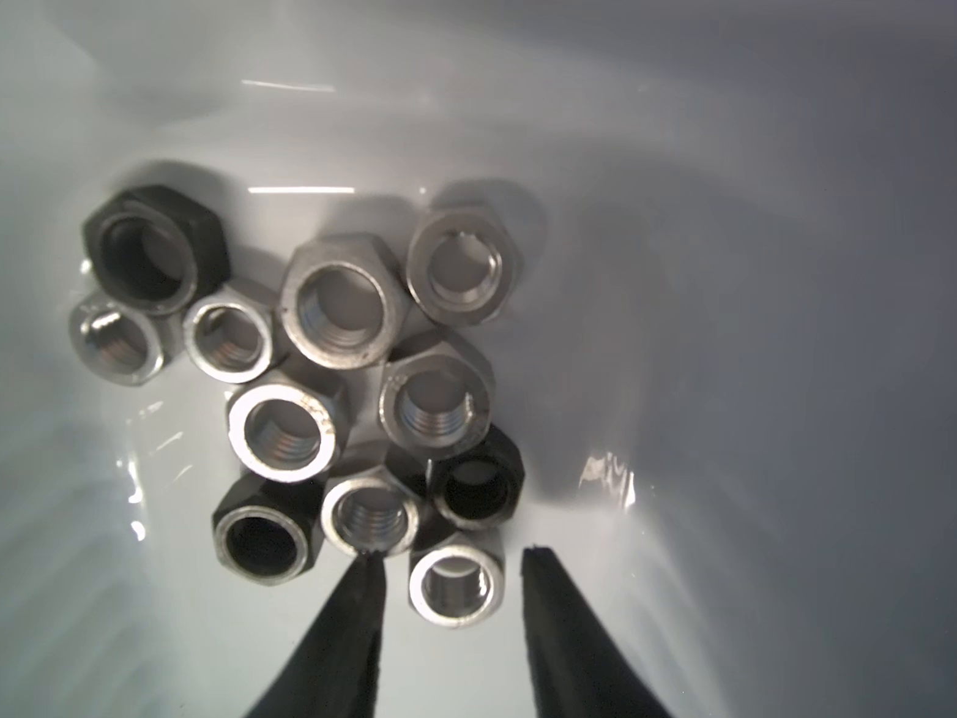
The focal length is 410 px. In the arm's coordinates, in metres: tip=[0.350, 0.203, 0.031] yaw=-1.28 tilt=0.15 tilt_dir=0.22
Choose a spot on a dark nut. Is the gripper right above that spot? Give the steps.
Dark nut: at (156, 253)
Where the gripper would land: (444, 569)
Gap right in the image ≈ -0.056 m
Gap up in the image ≈ 0.071 m
Image right, in the arm's axes = (cos(yaw), sin(yaw)) = (cos(-1.28), sin(-1.28)) = (0.287, -0.958)
Image up, in the arm's axes = (-sin(yaw), cos(yaw)) = (0.958, 0.287)
Move = gap right × image right + gap up × image up = -0.056 × (0.287, -0.958) + 0.071 × (0.958, 0.287) = (0.052, 0.074) m
Target = tip + move = (0.350, 0.203) + (0.052, 0.074) = (0.402, 0.277) m
Length of the move = √(0.052² + 0.074²) = 0.090 m
Lined up (within 0.02 m)? 0.090 ≥ 0.02, so no
